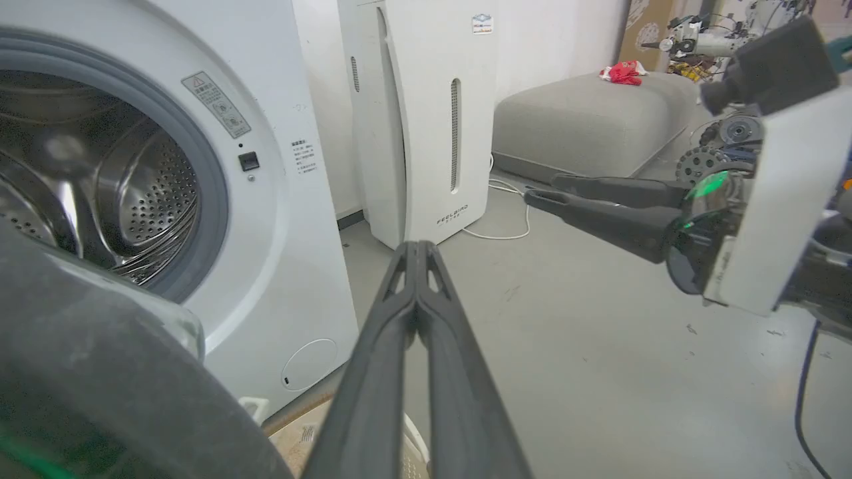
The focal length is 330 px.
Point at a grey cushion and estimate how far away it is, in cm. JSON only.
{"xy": [587, 127], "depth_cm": 114.9}
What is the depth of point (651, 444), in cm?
53.9
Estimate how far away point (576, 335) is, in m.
0.742
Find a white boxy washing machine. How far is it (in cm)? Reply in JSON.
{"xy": [164, 180], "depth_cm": 64.0}
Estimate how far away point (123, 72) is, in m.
0.306
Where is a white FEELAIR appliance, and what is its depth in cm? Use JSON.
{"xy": [418, 44], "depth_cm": 69.7}
